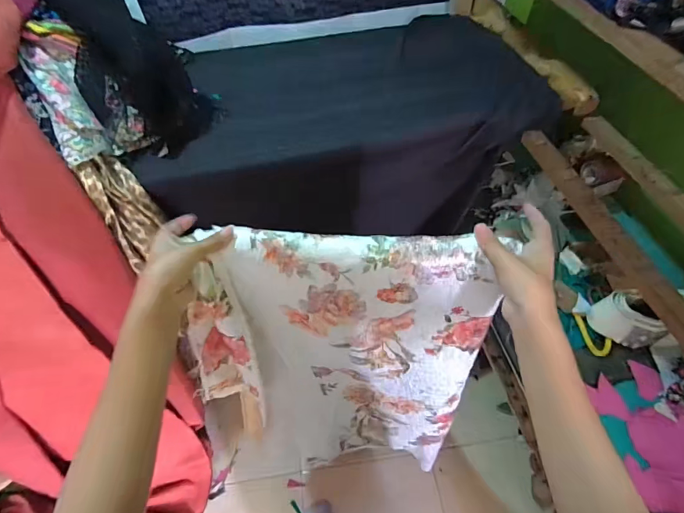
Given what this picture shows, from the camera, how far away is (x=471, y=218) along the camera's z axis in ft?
3.23

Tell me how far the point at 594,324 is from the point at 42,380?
107.5cm

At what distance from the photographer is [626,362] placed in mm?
735

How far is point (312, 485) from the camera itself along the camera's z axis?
3.758 ft

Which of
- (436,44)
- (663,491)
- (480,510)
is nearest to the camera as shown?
(663,491)

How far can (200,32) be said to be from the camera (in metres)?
1.09

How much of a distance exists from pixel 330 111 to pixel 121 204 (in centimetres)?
51.5

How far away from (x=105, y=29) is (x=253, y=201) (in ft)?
1.33

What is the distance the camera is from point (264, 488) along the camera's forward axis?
113.6 cm

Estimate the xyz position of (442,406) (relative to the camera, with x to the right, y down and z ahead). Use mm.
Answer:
(166, 247, 648)

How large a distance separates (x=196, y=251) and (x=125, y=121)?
1.644ft

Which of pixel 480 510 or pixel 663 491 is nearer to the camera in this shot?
pixel 663 491

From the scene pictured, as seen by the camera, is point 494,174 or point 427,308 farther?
point 494,174

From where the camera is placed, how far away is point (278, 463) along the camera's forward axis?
1.17 meters

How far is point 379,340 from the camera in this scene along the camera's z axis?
515mm

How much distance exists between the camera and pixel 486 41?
90.7 cm

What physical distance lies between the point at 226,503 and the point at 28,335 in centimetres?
74.7

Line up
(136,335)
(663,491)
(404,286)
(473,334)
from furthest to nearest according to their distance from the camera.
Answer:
(663,491) > (473,334) > (404,286) > (136,335)

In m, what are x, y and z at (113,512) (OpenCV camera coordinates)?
(-0.179, 0.199, 0.304)

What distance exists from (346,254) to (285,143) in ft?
1.86

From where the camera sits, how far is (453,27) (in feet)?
3.15

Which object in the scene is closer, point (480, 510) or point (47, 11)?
point (47, 11)

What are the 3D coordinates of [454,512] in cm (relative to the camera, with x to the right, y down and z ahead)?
(31.5, 71.7, 110.2)
